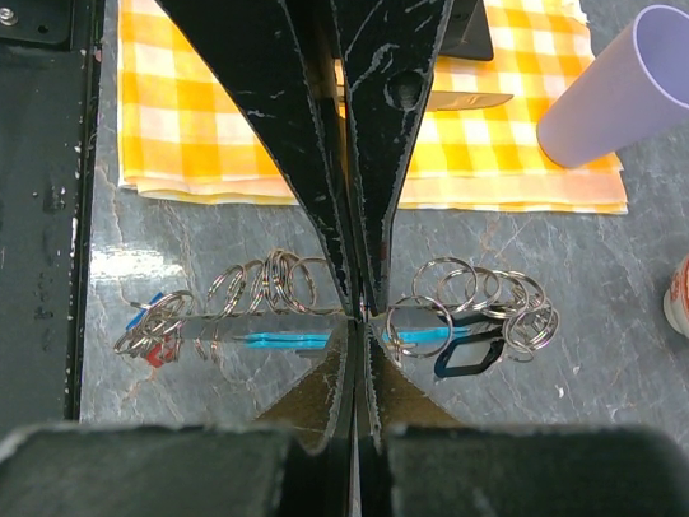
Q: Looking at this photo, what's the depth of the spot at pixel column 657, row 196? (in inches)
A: 19.3 inches
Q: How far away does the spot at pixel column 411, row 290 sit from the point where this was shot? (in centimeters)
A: 38.2 centimeters
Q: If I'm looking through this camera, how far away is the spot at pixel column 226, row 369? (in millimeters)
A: 330 millimeters
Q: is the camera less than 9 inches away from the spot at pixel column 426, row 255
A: no
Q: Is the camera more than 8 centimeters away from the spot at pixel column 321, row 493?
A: no
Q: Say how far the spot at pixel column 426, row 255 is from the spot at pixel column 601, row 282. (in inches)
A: 6.9 inches
